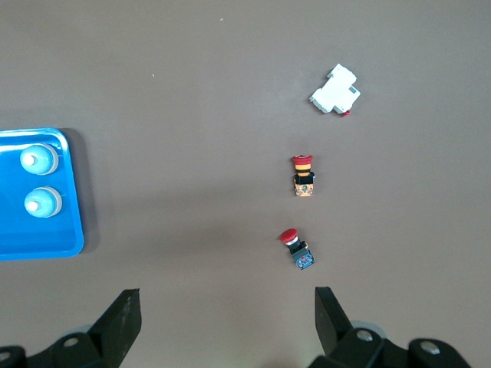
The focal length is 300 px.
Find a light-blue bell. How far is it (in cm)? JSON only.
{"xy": [40, 156], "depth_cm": 56.5}
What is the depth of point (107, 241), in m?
0.631
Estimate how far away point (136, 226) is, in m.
0.623
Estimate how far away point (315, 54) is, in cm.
55.4
